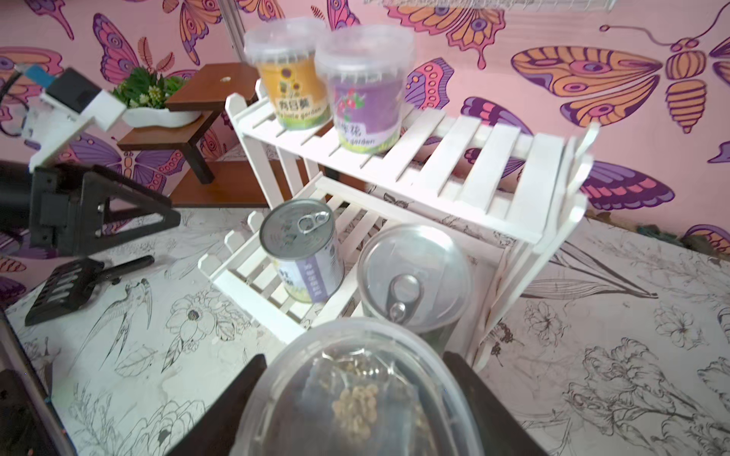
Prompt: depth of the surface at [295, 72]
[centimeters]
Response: 19.6 cm

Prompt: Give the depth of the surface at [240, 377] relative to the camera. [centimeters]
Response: 8.1 cm

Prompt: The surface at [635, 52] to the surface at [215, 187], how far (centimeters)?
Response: 79.9 cm

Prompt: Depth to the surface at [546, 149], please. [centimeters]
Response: 19.1 cm

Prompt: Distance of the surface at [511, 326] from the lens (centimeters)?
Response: 38.1 cm

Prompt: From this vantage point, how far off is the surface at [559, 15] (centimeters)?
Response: 38.0 cm

